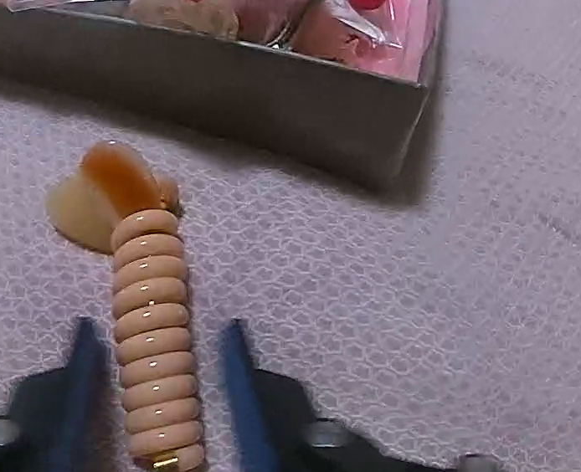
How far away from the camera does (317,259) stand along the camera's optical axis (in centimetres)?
13.9

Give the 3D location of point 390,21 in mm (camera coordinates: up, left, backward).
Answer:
(87, -45, -198)

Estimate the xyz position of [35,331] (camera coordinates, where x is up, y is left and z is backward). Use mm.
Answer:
(-25, 62, -116)

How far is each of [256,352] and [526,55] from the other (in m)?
0.181

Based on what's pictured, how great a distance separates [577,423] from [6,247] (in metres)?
0.168

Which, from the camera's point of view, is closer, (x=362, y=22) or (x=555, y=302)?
(x=555, y=302)

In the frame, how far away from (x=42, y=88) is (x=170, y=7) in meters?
0.061

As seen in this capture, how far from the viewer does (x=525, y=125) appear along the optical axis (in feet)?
0.598

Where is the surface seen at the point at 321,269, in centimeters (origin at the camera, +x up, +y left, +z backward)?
(-0.9, -0.9, -13.8)

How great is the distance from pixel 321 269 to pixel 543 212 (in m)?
0.083

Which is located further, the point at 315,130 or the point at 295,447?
the point at 315,130

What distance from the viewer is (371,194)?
15.4 centimetres

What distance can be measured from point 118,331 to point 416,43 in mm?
137

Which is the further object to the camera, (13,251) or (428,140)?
(428,140)

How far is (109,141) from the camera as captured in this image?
0.150m

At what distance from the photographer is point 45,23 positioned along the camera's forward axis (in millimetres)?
134

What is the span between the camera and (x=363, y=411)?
119 millimetres

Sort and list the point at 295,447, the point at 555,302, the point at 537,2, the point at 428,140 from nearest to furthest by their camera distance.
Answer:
the point at 295,447
the point at 555,302
the point at 428,140
the point at 537,2

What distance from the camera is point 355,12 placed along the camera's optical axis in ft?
0.610

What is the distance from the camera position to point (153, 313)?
112 millimetres

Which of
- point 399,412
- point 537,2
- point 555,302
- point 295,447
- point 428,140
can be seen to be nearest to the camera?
point 295,447

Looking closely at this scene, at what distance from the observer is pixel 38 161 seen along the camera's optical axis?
14.2cm

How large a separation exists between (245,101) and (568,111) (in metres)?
0.142
